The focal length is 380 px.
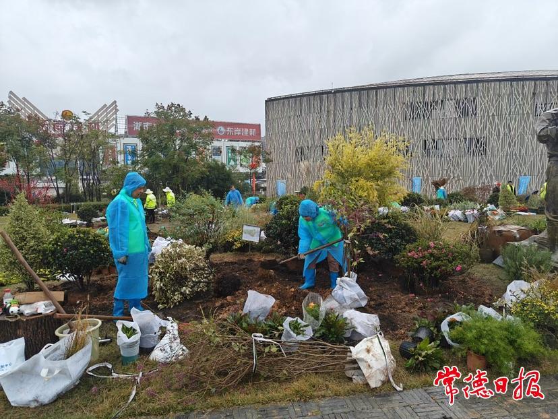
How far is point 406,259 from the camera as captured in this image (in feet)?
17.6

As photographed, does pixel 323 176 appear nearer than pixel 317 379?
No

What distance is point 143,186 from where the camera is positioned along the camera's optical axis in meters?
4.77

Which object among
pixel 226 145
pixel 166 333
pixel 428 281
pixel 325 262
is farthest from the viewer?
pixel 226 145

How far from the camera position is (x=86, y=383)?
336 cm

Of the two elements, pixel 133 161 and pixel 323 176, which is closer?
pixel 323 176

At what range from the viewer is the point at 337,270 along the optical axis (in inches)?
217

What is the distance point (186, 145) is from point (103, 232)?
491 inches

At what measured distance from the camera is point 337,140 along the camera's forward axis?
294 inches

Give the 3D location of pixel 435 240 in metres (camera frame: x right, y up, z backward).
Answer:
(2.43, -0.49, -5.95)

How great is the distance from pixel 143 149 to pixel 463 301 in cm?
1811

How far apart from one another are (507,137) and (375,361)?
1084 inches

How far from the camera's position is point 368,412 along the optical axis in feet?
9.53

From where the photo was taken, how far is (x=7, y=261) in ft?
16.8

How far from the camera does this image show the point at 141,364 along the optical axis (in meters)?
3.45

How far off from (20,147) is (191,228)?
1801 cm

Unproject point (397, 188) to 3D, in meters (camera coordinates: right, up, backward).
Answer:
(2.32, 0.41, -7.44)

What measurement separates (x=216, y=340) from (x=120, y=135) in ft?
134

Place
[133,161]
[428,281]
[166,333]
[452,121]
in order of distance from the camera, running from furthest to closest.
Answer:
[452,121], [133,161], [428,281], [166,333]

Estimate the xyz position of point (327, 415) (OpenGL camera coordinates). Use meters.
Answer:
(0.36, -1.55, -2.87)

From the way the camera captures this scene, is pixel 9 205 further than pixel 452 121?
No

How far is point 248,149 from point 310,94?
23.3ft

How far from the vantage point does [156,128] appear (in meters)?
19.5
